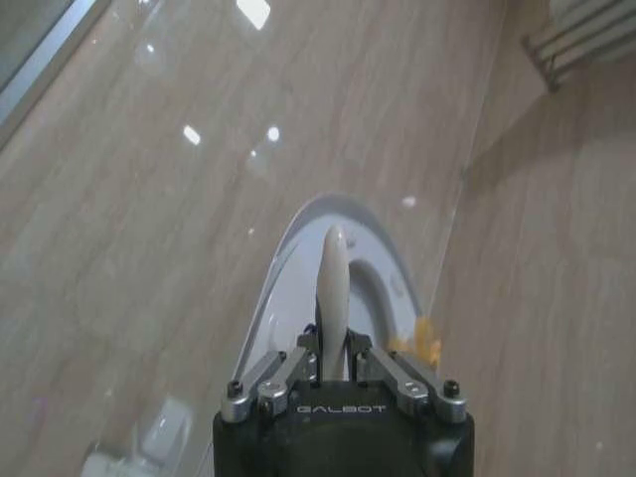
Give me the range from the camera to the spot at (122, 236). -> 0.595 m.
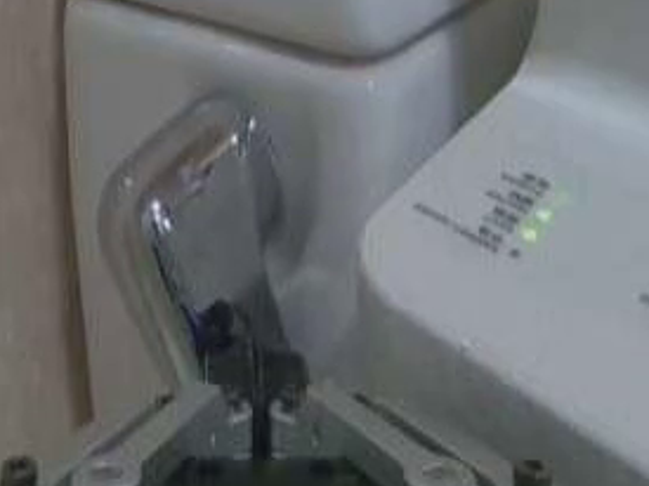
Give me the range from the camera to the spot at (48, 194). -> 0.381 m.
